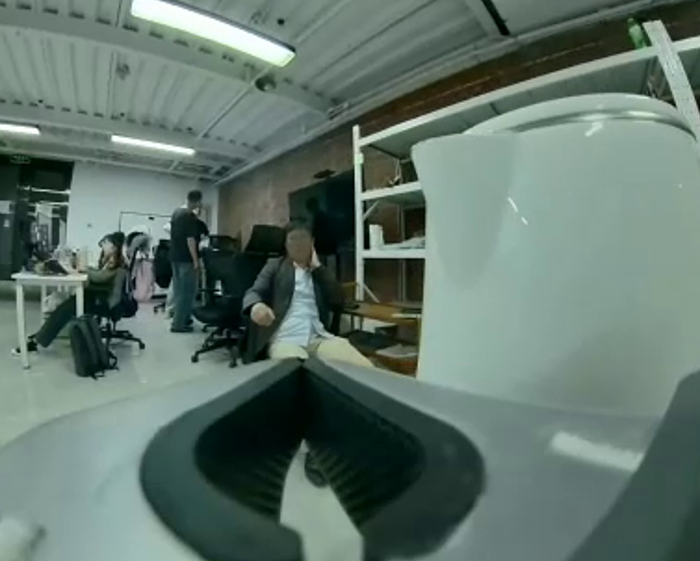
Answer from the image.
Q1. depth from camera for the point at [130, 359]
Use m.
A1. 2.048 m

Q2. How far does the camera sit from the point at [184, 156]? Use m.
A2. 3.863 m

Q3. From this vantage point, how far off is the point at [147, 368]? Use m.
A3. 1.952 m

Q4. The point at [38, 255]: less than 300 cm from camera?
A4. Yes

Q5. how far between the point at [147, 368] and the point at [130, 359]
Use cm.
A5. 28.9 cm

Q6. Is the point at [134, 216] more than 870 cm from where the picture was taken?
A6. No

